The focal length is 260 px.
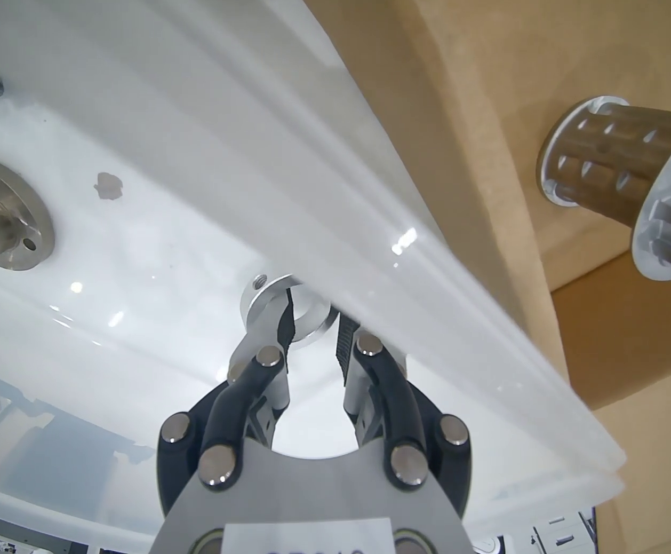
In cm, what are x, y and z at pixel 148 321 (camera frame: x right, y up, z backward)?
(-12.0, -2.9, -15.9)

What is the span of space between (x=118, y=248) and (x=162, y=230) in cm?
2.9

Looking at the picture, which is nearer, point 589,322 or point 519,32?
point 519,32

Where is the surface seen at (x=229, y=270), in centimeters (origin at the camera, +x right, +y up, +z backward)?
(-5.8, 0.2, -13.9)

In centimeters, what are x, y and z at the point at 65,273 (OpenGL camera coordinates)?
(-15.5, 0.2, -13.5)

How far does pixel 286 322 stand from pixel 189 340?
0.332 feet

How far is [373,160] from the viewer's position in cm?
10.9

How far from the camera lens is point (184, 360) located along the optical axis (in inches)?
7.15

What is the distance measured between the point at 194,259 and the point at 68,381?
0.178m

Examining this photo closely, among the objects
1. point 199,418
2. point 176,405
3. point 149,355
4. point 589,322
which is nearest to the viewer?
point 199,418

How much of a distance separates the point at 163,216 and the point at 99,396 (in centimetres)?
19.0

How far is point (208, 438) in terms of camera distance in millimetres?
63

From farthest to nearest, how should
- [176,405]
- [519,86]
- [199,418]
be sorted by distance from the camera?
[176,405], [519,86], [199,418]

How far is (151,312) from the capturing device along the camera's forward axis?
0.155 m

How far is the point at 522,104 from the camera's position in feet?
0.330

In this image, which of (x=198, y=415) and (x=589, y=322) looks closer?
(x=198, y=415)

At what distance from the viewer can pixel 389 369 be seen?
0.085 metres

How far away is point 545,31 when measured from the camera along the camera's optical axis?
0.085 m

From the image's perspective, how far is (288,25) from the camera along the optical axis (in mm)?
81

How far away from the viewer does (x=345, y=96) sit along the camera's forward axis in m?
0.095

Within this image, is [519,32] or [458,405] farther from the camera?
[458,405]

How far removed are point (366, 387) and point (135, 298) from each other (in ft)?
0.477

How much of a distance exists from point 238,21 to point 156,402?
0.259m
